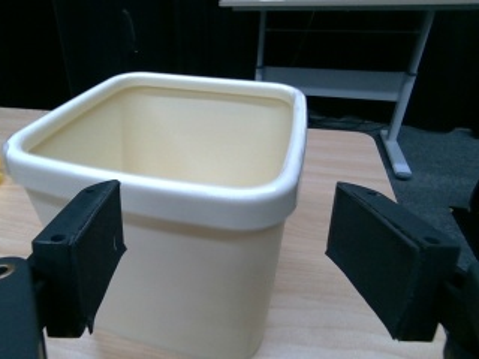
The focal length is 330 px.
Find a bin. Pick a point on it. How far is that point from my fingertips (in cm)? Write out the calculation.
Where the fingertips would meet: at (222, 198), depth: about 11.2 cm
Bin: at (180, 225), depth: about 16.1 cm
Forward = object depth - fingertip depth = 16.1 - 11.2 = 4.9 cm
Right of the fingertips: about -1.7 cm
Down from the fingertips: about 1.6 cm
Distance = sqrt(forward^2 + right^2 + down^2) = sqrt(4.9^2 + (-1.7)^2 + 1.6^2) = 5.4 cm
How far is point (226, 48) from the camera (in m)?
1.989
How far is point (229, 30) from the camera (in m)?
1.929
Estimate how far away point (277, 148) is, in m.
0.279
